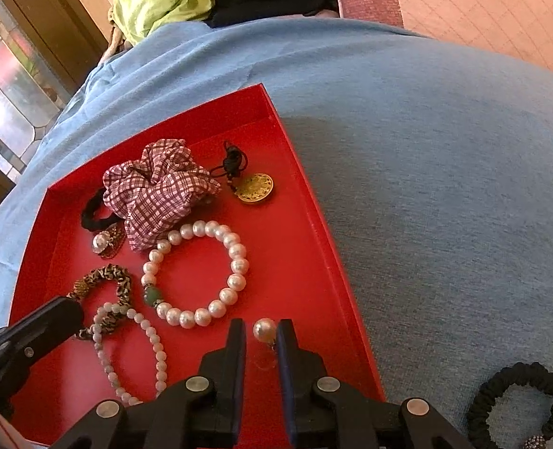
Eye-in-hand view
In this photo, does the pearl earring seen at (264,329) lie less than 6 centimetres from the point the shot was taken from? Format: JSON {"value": false}
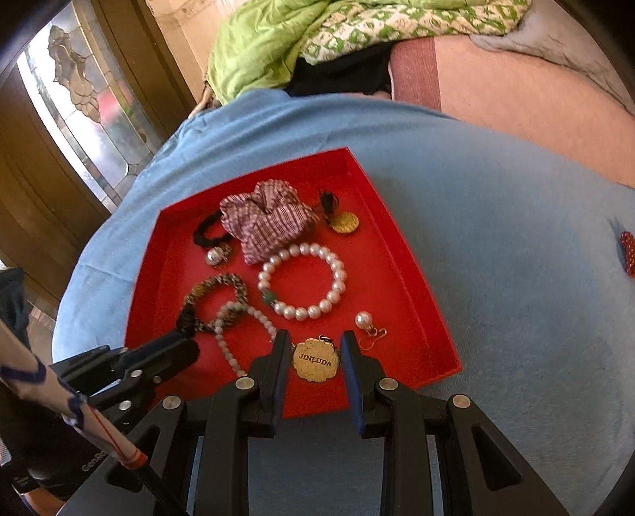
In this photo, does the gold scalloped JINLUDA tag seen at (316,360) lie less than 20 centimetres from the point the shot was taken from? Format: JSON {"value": true}
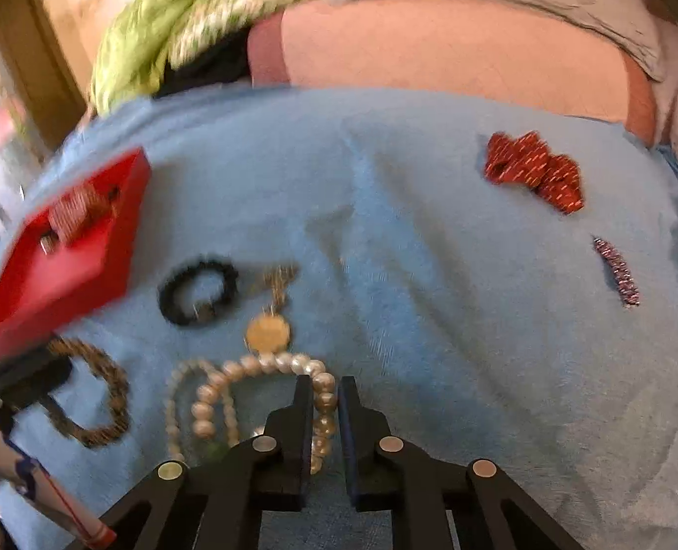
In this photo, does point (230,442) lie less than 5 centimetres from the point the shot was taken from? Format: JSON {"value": false}
